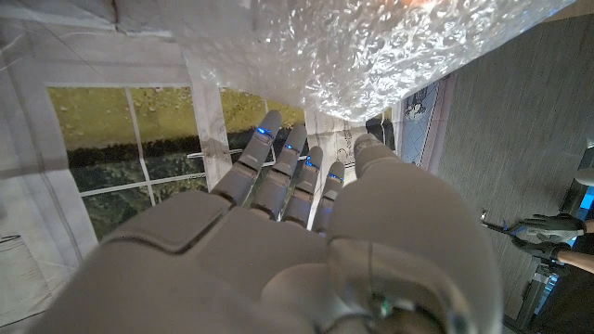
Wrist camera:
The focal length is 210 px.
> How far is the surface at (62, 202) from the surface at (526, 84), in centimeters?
It comes to 201.5cm.
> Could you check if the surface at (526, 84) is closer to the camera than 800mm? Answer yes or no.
No
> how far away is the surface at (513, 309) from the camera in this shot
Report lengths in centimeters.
Estimated at 145.8cm.
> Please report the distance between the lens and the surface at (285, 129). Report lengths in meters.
Roughly 0.376m from the viewpoint.
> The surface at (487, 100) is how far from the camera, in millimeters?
Around 1374mm.
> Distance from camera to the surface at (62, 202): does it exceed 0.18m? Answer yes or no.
Yes
